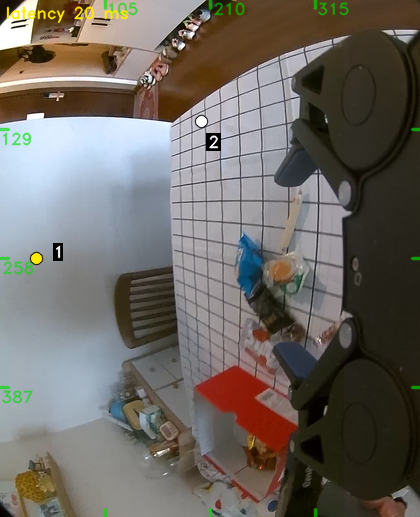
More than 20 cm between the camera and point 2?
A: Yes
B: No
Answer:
A
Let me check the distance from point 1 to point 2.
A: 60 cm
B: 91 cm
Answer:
B
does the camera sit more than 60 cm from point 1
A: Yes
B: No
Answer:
A
